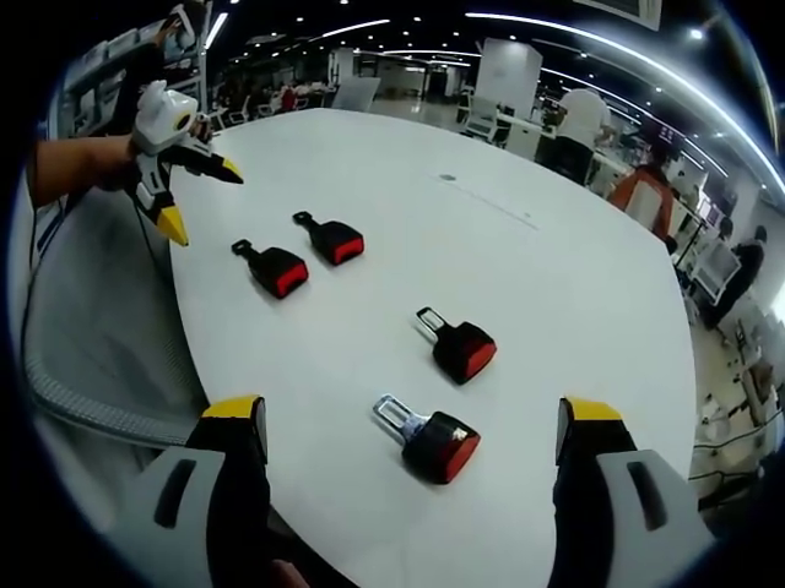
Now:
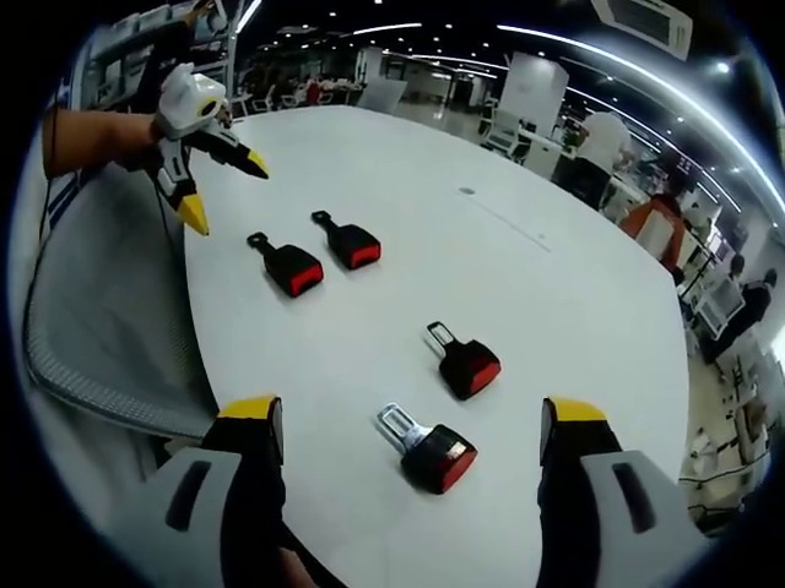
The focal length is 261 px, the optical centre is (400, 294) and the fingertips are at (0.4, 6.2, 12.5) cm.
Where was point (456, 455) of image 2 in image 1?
[458, 441]
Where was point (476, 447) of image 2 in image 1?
[478, 432]
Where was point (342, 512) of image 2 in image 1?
[346, 511]
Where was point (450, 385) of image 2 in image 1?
[446, 370]
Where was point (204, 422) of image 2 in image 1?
[192, 425]
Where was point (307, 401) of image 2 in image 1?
[300, 400]
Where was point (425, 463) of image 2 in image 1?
[427, 453]
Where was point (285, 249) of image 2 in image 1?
[268, 252]
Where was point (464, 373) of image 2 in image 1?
[458, 356]
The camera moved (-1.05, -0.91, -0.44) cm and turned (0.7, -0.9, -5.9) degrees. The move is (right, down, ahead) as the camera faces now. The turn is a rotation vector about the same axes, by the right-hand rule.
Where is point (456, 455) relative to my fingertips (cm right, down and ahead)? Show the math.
Same point in image 1: (458, 441)
Lens distortion: too large to triangulate
Depth: about 17.3 cm
Right of the camera: about 4.4 cm
Down from the camera: about 12.6 cm
From the fingertips = (right, down, depth) - fingertips = (4.4, 12.6, 17.3) - (0.4, 6.2, 12.5) = (4.0, 6.4, 4.8) cm
Would closing now pinch that exact spot? no
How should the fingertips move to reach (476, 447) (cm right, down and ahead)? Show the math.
Same point in image 1: (478, 432)
Lens distortion: too large to triangulate
Depth: about 20.6 cm
Right of the camera: about 7.1 cm
Down from the camera: about 14.4 cm
From the fingertips = (right, down, depth) - fingertips = (7.1, 14.4, 20.6) - (0.4, 6.2, 12.5) = (6.7, 8.2, 8.1) cm
Would closing now pinch that exact spot? no
